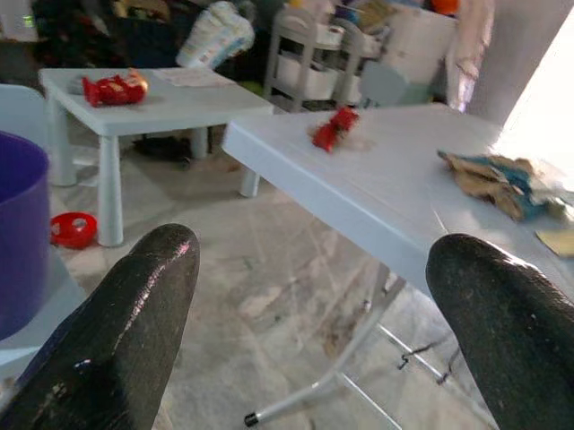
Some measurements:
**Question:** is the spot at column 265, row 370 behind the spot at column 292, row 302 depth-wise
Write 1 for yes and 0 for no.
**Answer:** 0

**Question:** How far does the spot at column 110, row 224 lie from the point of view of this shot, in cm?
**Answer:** 118.9 cm.

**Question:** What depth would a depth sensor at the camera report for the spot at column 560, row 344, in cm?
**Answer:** 6.1 cm.

